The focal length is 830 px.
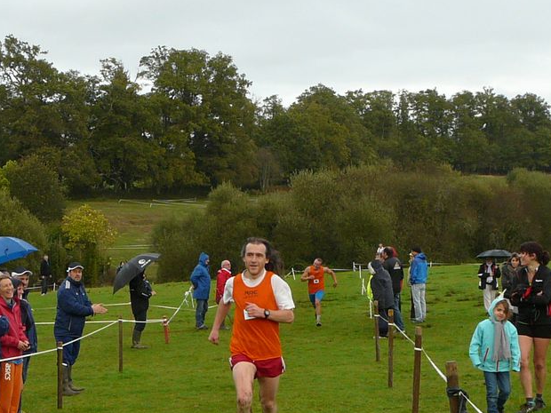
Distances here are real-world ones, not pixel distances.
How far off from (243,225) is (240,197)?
278 cm

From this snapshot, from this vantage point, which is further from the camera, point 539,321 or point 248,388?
point 539,321

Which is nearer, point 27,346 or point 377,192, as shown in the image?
point 27,346

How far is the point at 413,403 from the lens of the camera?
9.75 metres

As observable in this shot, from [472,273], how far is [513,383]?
24512mm

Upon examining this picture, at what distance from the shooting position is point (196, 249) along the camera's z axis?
5765 centimetres

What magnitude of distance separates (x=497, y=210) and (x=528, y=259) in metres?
55.3

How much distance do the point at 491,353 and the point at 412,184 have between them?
5347 cm

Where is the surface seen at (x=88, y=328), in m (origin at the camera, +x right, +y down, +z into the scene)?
(-5.80, 3.78, 25.49)

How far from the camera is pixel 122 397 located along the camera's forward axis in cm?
1354

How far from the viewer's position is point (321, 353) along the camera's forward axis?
1801 cm

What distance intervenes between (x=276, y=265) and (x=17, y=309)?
4110mm

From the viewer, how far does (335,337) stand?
20.4 m

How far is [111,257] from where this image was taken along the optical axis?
6878cm

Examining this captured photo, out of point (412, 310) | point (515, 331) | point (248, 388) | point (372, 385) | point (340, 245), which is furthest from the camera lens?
point (340, 245)

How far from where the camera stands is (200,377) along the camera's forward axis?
15318 millimetres

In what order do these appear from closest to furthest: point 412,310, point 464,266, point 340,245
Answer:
1. point 412,310
2. point 464,266
3. point 340,245

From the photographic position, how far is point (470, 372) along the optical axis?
14867 mm

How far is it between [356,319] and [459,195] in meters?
41.5

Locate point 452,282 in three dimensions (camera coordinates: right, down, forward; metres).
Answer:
(7.03, 3.04, 33.13)

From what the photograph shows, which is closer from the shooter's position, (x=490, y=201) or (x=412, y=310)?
(x=412, y=310)

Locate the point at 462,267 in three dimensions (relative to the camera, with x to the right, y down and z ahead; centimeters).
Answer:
(927, 305, 4147)

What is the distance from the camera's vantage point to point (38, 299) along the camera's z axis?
118 ft
